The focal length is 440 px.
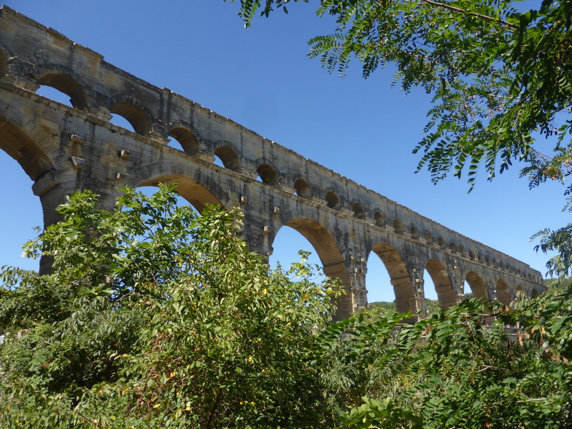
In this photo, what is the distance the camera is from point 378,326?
2.70 meters

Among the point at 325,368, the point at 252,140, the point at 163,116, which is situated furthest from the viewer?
the point at 252,140

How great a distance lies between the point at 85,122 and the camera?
9.50m

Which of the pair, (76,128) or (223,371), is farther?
(76,128)

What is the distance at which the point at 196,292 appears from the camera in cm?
416

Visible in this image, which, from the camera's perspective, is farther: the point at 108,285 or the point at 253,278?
the point at 108,285

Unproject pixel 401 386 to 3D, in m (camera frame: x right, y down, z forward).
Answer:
(1.68, 2.48, 6.34)

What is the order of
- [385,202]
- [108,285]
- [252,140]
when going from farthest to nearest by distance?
[385,202], [252,140], [108,285]

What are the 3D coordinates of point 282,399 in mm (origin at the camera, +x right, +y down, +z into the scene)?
(-32, 1624, 3855)

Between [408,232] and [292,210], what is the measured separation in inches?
335

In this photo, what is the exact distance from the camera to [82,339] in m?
5.03

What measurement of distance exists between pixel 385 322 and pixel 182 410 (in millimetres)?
1935

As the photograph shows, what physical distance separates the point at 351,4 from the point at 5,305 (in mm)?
5679

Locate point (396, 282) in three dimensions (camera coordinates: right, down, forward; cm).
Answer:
(473, 289, 1869)

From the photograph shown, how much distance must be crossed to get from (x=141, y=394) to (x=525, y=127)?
3687 mm

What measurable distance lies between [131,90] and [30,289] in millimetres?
6218

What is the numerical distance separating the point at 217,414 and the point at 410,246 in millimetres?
16837

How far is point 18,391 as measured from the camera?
14.2ft

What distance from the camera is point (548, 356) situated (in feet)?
12.9

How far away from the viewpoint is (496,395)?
2.89m

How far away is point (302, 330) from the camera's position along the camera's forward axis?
433 cm

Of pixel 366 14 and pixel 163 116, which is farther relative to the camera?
pixel 163 116

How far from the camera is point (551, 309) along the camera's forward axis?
7.29 feet
